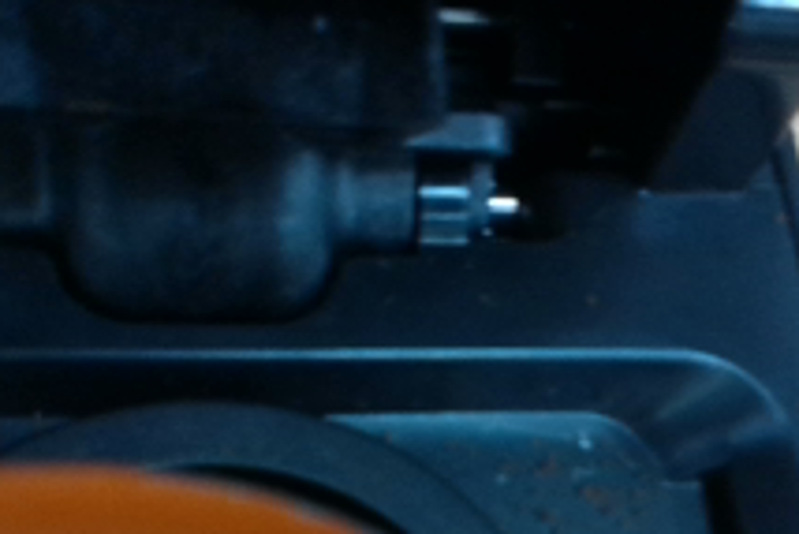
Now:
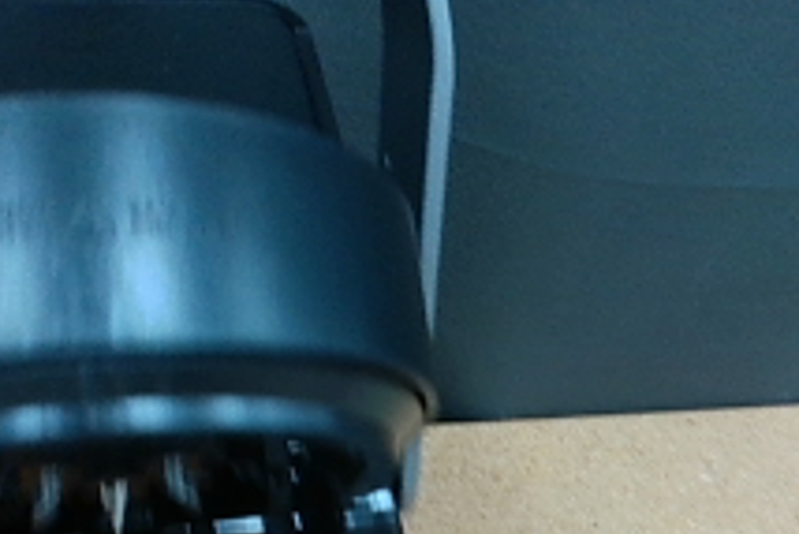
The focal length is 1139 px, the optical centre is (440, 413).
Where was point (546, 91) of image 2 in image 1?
out of view
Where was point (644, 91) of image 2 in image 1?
out of view
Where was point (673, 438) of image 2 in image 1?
out of view
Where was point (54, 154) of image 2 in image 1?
out of view
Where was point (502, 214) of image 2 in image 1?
out of view
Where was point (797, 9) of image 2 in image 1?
out of view
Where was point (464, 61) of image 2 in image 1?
out of view
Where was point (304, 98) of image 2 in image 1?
out of view
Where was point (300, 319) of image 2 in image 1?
out of view
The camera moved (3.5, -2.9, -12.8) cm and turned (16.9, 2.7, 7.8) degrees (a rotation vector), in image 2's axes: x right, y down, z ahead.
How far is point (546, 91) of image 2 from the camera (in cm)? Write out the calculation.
Same point in image 1: out of view, so can't triangulate
Depth ≈ 46.6 cm
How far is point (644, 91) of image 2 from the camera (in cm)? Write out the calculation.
Same point in image 1: out of view, so can't triangulate
Depth ≈ 46.7 cm
